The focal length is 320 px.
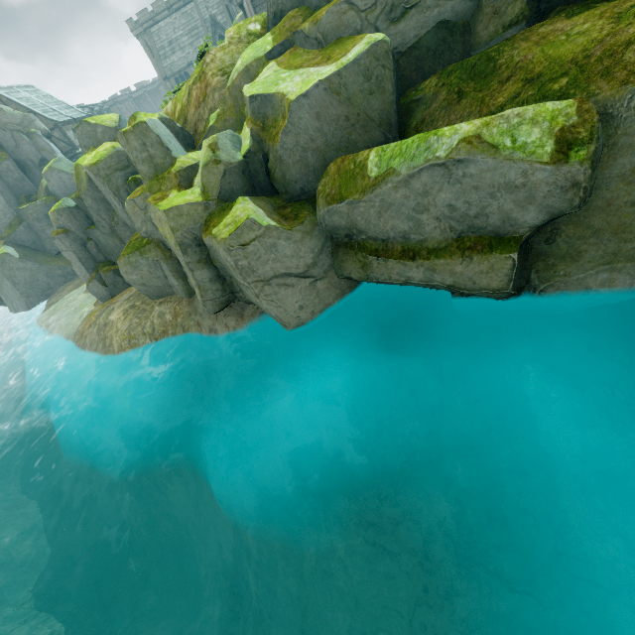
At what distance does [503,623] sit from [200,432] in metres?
11.4

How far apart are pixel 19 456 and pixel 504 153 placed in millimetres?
32757

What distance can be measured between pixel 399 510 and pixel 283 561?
438 cm

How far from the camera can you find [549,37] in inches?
312

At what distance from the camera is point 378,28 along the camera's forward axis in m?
11.2

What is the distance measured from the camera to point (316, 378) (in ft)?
35.2

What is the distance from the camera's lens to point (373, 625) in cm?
907

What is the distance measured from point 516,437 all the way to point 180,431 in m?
13.4

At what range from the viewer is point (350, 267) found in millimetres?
10477

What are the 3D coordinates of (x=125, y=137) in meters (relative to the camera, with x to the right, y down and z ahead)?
(-7.36, -6.90, 12.17)

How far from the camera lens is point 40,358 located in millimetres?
21906

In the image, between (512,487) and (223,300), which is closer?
(512,487)

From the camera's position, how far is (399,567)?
9.25m

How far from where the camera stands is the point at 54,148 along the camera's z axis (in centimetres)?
3409

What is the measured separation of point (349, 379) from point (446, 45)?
11.5 metres

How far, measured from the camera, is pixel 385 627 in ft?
28.9

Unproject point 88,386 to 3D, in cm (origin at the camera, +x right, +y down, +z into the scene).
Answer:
(-1225, 369, 1700)

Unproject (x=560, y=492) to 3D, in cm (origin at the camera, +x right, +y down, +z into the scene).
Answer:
(571, 412, 747)

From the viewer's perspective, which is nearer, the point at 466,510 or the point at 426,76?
the point at 466,510

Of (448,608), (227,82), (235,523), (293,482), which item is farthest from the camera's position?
(227,82)

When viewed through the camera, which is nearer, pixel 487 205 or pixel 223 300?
pixel 487 205

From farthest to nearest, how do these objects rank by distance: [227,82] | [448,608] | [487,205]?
[227,82], [448,608], [487,205]

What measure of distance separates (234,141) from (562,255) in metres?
10.7
